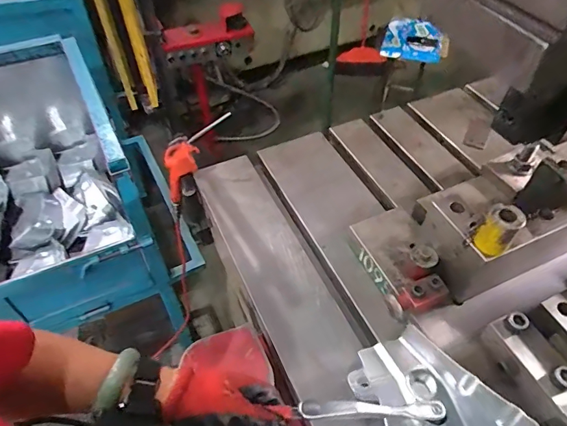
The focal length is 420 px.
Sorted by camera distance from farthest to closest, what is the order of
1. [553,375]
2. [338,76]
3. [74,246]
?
[338,76] → [74,246] → [553,375]

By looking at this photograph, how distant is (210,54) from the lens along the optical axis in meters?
1.551

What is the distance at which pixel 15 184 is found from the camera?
106.6 centimetres

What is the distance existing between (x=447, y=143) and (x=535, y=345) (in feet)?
1.452

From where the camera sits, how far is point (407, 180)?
0.786 meters

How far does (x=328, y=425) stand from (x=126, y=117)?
5.709ft

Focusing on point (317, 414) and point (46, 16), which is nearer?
point (317, 414)

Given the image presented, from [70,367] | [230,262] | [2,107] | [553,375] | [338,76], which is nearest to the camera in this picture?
[70,367]

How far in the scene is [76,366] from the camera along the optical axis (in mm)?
378

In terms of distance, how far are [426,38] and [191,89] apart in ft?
3.565

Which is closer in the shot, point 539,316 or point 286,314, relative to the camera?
point 539,316

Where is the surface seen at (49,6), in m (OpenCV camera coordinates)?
(-0.589, -0.520, 1.054)

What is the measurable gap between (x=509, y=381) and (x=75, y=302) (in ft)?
2.732

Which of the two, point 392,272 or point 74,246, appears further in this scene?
point 74,246

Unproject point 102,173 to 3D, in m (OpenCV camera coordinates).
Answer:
(-0.476, -0.103, 1.104)

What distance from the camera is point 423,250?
585 millimetres

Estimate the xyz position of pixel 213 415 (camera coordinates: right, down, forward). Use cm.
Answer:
(-6.8, 19.5, 40.4)

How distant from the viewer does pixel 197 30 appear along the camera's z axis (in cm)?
145.4

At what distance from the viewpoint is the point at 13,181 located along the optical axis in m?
1.067

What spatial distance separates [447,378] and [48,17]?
1223 mm

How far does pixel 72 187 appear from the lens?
43.57 inches

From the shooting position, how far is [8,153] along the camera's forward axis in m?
1.167

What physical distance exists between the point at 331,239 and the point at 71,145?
864 millimetres
